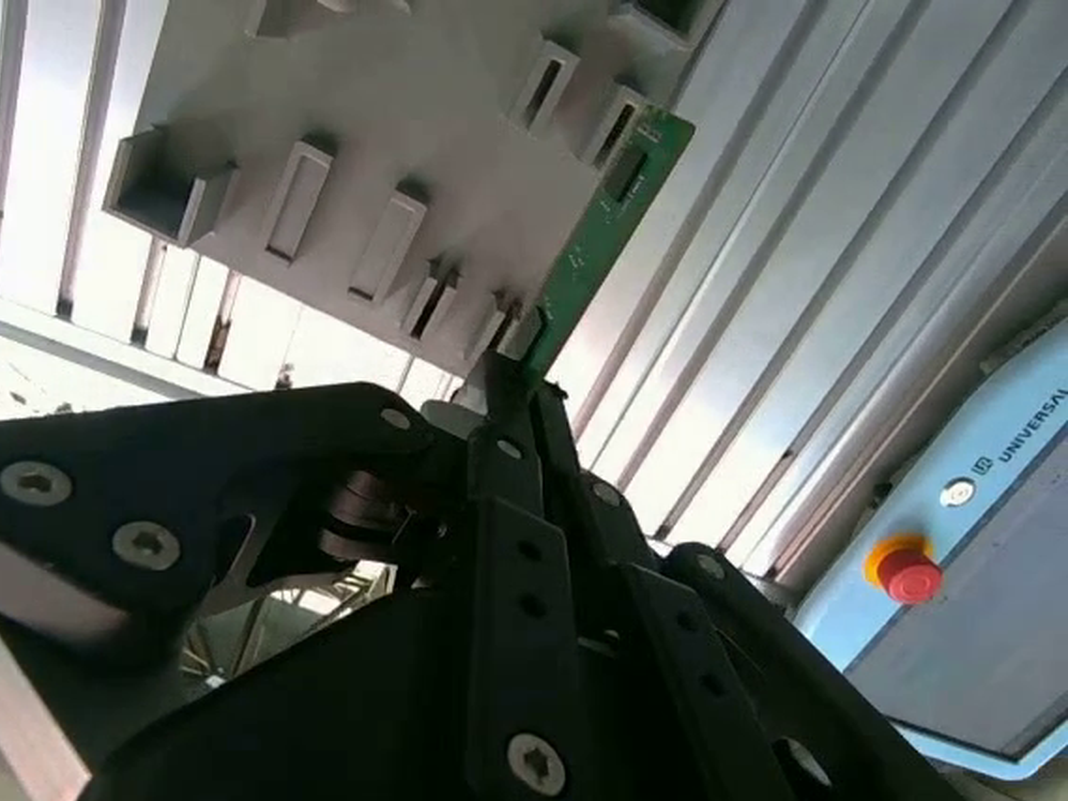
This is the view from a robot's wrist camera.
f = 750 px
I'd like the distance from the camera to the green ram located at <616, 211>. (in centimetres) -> 15.8 centimetres, roughly.
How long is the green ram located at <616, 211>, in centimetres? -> 5.9 centimetres.
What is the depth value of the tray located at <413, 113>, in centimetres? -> I'd estimate 33.0 centimetres.
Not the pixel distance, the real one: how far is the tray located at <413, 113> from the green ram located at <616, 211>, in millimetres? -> Roughly 205 millimetres in a straight line.
